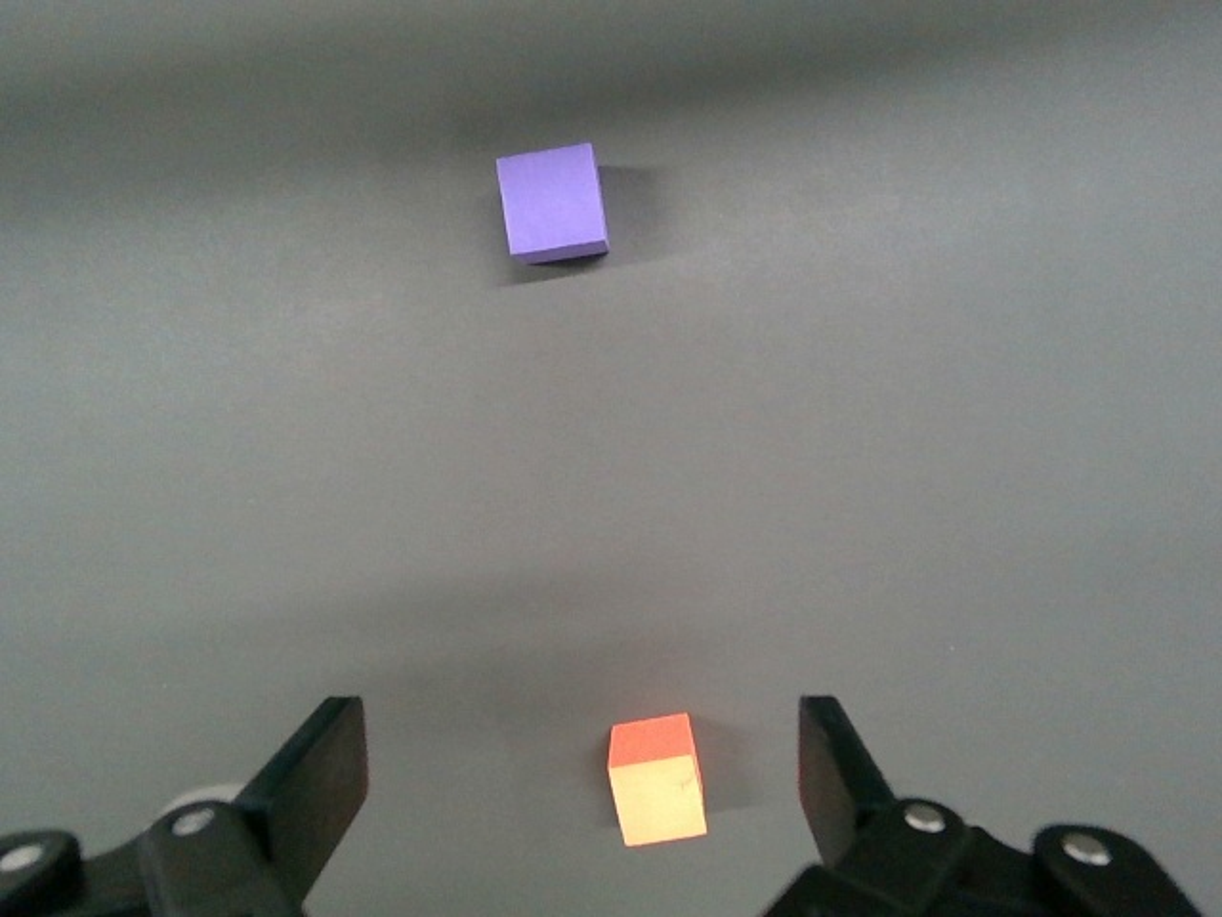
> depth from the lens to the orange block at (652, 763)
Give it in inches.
Somewhere near 20.3 inches.
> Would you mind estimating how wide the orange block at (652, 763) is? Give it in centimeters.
Approximately 6.3 centimeters.
